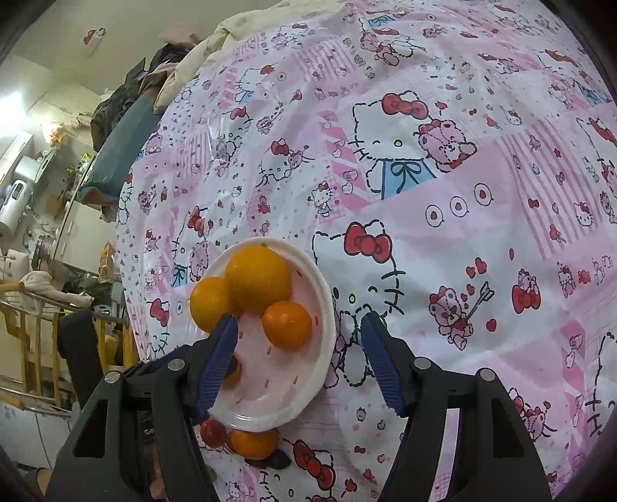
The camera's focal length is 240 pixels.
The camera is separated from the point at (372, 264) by 0.178 m.
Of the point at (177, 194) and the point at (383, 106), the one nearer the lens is the point at (383, 106).
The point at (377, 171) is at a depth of 0.201 m.
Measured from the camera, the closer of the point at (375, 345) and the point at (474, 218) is the point at (375, 345).
